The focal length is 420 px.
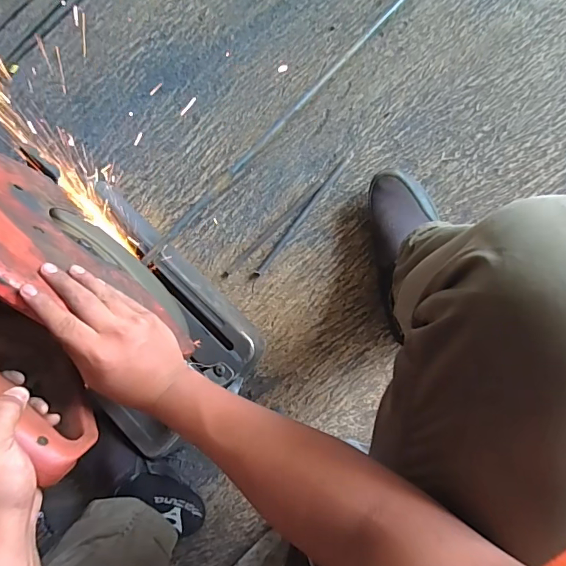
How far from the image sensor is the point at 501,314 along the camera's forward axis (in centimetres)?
20.6

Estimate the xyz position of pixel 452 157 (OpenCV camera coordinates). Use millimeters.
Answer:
(276, -205, 690)

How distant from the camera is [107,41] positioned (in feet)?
2.656

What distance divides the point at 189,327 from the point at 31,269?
1.046ft

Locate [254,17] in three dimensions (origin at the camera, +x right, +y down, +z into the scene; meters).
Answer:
(-0.052, -0.483, 0.769)

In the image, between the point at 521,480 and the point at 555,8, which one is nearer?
the point at 521,480

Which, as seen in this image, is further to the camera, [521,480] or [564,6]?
[564,6]

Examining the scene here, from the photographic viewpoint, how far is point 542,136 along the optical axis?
0.670 m

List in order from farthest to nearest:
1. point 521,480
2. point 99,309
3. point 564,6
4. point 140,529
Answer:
point 564,6, point 140,529, point 99,309, point 521,480

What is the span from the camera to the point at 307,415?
701mm

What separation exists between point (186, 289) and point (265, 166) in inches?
10.05

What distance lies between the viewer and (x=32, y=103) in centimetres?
81.8

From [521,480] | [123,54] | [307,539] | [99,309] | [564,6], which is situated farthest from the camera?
[123,54]

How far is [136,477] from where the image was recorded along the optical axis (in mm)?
647

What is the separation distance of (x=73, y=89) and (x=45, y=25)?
14.2 centimetres

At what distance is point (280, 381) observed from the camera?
71.2 centimetres

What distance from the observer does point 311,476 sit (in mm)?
285

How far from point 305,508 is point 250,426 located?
0.240ft

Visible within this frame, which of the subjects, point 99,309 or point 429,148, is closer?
point 99,309

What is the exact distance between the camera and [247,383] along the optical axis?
0.720 m

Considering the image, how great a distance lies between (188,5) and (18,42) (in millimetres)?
352

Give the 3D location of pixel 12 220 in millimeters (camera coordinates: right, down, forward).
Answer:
(-256, -59, 400)

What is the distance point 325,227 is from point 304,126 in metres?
0.182
